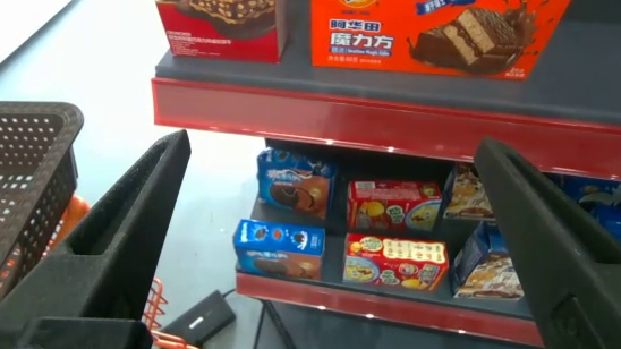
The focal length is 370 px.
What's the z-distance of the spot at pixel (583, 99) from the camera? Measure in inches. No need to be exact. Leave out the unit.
11

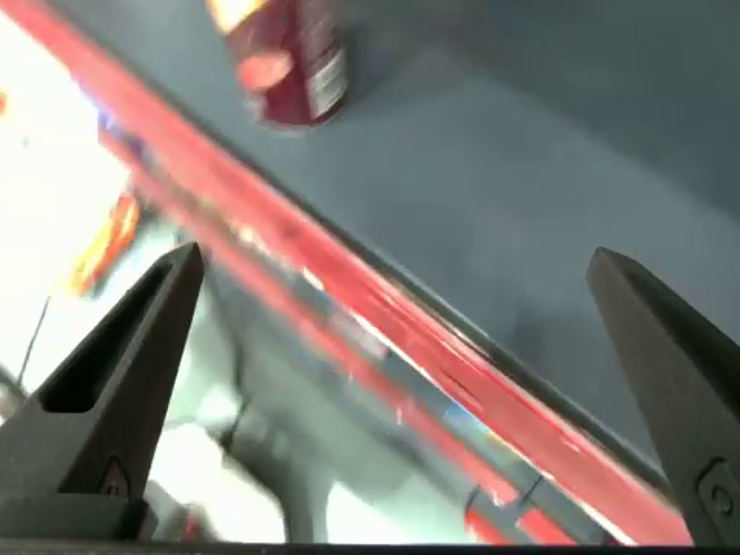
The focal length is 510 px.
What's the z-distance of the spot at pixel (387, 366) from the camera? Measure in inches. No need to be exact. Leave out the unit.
27

